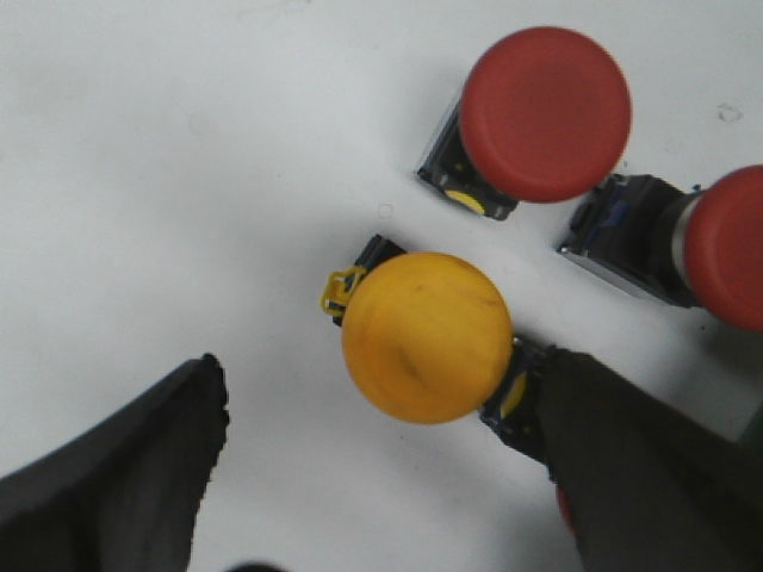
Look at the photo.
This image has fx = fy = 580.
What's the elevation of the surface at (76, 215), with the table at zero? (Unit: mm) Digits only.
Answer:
0
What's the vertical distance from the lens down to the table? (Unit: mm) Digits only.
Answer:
202
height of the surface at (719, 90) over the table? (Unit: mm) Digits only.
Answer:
0
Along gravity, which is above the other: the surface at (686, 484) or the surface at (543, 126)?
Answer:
surface at (686, 484)
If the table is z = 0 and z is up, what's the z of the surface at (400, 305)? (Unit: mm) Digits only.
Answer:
75
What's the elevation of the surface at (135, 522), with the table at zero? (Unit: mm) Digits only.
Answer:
121
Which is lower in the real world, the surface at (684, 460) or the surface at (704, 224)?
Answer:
surface at (704, 224)
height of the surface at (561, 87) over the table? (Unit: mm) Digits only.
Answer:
75
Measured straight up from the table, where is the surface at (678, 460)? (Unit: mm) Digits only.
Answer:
131
